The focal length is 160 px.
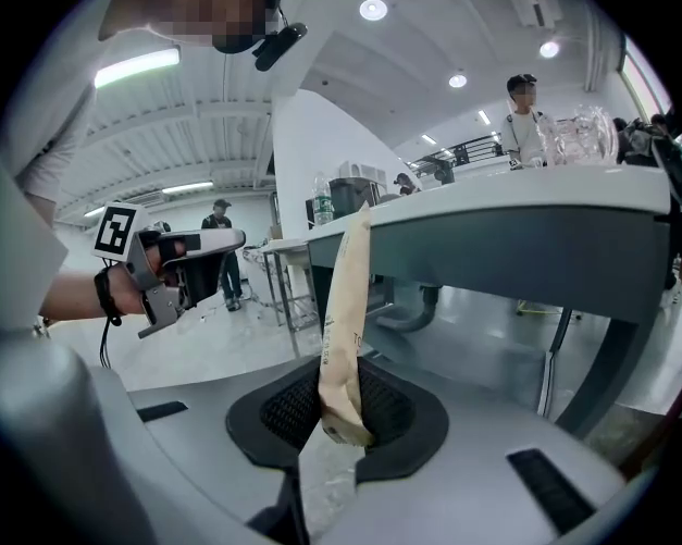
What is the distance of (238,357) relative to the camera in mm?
1069

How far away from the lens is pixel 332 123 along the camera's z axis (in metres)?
2.417

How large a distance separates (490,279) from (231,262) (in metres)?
2.791

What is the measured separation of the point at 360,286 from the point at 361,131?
13.121 ft

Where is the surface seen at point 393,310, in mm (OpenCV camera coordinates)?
(226, 164, 681)

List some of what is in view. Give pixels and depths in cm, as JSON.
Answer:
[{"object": "paper sleeve", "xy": [343, 311], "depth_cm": 10.0}]

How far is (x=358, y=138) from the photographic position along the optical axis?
8.987 feet

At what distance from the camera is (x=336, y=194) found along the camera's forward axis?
4.792 feet

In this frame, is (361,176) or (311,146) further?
(361,176)

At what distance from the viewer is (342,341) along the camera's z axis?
9.4 cm

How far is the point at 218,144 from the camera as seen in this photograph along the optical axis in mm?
2052

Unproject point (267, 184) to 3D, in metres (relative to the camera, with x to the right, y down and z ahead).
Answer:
(-1.924, -2.308, 3.792)

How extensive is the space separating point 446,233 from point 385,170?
3.729 m

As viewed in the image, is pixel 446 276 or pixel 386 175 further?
pixel 386 175

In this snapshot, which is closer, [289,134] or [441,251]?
[441,251]

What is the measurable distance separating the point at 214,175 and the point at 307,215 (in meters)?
3.067

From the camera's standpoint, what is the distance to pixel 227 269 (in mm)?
2230

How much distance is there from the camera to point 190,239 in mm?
154
